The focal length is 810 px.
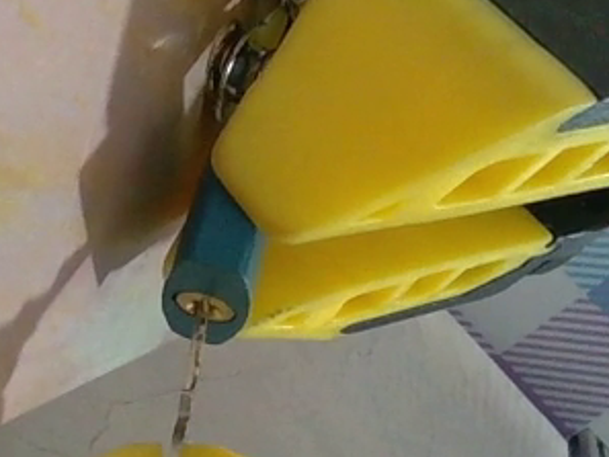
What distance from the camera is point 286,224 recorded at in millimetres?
99

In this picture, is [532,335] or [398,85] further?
[532,335]

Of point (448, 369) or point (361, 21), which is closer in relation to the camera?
point (361, 21)

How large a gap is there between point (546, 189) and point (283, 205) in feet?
0.129

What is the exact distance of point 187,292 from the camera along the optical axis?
3.95 inches

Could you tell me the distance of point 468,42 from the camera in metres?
0.095

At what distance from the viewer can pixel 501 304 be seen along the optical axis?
73.4 cm

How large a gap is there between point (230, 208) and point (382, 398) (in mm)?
381

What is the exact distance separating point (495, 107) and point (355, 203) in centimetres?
1.9

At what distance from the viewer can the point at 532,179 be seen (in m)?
0.112

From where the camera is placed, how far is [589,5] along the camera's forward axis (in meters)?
0.101

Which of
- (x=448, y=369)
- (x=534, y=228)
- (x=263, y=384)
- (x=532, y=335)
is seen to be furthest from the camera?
(x=532, y=335)

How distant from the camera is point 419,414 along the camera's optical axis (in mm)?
491

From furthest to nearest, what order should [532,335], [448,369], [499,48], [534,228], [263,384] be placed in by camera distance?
1. [532,335]
2. [448,369]
3. [263,384]
4. [534,228]
5. [499,48]

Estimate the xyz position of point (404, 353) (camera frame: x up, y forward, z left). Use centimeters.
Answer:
(-8.0, 54.1, -6.3)

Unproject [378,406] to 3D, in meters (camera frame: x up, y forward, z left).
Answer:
(-0.097, 0.457, -0.039)

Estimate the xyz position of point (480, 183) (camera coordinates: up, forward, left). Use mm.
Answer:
(6, 105, -22)

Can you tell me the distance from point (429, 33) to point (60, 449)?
8.22 inches

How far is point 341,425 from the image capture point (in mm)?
412

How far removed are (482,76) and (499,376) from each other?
1.924 feet

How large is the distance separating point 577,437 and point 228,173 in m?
0.695

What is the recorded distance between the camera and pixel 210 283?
99 mm

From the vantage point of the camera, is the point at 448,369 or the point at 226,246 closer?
the point at 226,246
